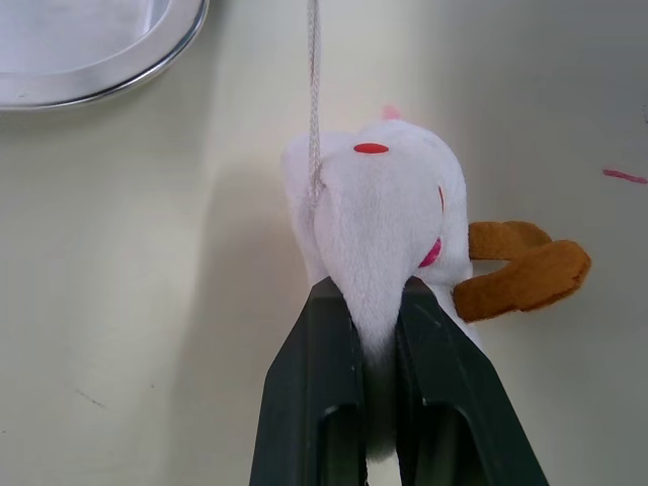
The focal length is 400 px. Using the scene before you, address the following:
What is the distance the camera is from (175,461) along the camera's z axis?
96 mm

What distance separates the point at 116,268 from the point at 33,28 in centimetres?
9.4

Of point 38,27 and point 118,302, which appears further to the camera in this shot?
point 38,27

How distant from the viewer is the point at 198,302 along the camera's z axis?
110 mm

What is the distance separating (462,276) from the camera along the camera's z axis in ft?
0.340

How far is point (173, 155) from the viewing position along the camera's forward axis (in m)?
0.124

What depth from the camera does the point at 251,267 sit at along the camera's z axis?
11.5 centimetres

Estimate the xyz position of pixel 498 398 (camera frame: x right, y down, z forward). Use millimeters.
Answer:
(26, 23, 58)

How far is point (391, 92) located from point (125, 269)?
0.106 meters

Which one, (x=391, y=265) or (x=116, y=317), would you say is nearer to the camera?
(x=391, y=265)

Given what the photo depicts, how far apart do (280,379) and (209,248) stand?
0.213 feet

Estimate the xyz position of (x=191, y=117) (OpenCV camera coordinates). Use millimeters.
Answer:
(-43, -41, 130)

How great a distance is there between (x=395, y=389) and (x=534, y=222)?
8.8 cm

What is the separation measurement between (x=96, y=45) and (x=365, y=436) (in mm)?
147

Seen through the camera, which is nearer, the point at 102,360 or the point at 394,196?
the point at 394,196

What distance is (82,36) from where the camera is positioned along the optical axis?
13.4cm

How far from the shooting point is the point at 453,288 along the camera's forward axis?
0.102m

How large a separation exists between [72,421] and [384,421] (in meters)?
0.079

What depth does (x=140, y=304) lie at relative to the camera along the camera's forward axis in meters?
0.109

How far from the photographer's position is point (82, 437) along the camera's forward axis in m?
0.096

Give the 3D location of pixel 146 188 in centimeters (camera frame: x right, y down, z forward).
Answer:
(-5.4, -1.6, 12.0)

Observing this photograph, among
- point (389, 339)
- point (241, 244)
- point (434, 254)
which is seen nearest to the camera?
point (389, 339)

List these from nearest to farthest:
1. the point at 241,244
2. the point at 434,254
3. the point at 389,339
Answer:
the point at 389,339
the point at 434,254
the point at 241,244
